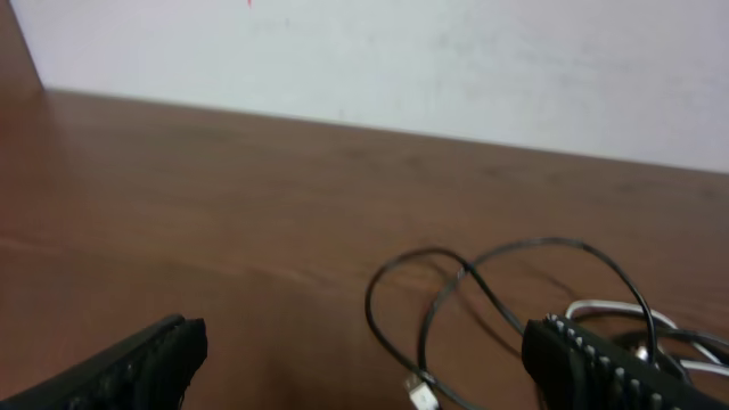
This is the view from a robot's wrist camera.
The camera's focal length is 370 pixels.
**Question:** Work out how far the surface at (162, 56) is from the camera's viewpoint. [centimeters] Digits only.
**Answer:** 56.0

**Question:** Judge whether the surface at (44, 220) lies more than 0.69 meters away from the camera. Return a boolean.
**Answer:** False

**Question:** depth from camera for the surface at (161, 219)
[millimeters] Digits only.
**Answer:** 364

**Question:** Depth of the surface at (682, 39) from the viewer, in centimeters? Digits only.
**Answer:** 51.7

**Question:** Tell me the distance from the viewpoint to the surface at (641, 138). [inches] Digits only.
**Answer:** 23.5

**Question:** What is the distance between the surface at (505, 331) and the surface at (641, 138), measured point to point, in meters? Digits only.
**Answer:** 0.500

